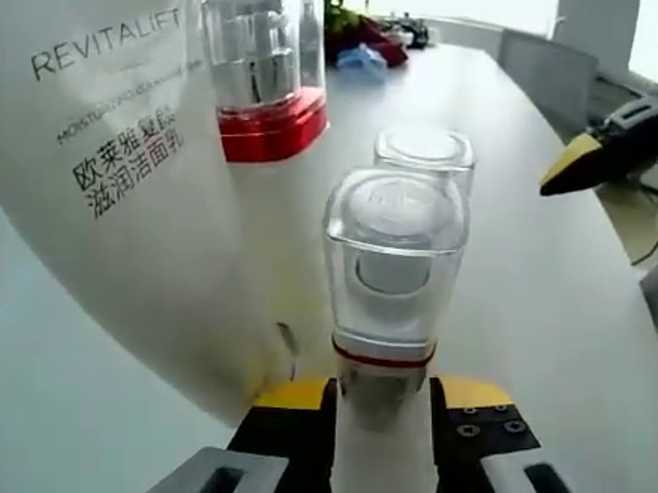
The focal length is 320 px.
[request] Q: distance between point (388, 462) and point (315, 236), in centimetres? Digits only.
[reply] 10.8
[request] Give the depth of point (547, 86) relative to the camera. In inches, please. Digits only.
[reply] 37.8
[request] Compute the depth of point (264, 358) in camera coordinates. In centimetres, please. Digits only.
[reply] 9.6
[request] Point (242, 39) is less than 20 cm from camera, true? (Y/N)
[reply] Y
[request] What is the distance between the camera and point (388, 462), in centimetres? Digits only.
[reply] 12.0
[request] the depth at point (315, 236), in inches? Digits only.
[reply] 4.2
